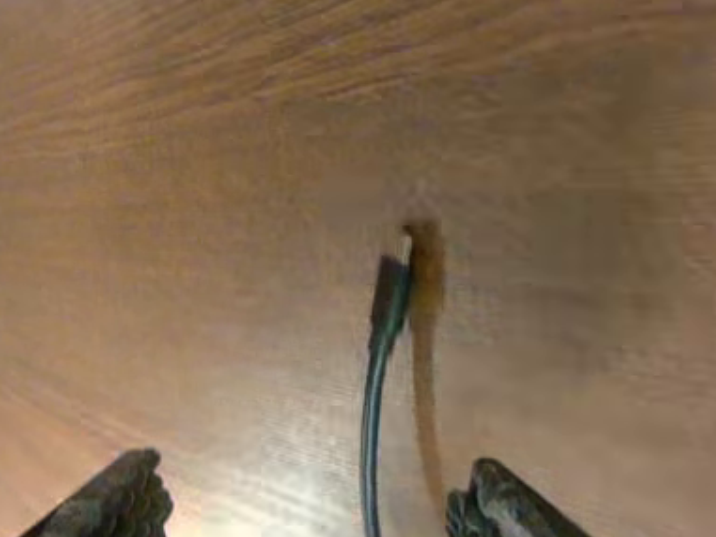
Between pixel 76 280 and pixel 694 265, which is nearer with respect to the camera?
pixel 694 265

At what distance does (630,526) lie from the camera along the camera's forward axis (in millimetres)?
133

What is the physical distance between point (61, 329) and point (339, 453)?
228 millimetres

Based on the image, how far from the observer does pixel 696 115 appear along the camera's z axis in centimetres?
10.7

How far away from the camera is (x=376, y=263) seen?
0.542ft

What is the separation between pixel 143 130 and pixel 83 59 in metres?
0.054

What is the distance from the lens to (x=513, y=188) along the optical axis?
0.437 ft

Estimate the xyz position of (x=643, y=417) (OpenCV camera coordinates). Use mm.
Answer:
(57, 30, 126)

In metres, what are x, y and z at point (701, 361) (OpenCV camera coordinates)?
(0.063, 0.017, 0.116)

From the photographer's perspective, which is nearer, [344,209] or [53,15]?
[344,209]

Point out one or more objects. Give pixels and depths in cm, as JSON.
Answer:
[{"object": "charger", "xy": [374, 393], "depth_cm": 17.1}]

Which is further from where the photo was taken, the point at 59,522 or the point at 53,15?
the point at 53,15

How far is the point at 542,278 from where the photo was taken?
0.134m

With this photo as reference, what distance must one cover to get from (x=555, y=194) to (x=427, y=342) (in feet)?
0.170

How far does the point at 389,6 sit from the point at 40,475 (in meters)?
0.459

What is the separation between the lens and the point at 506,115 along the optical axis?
0.130 m

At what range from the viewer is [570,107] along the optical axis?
121mm

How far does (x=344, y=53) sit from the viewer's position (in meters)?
0.155
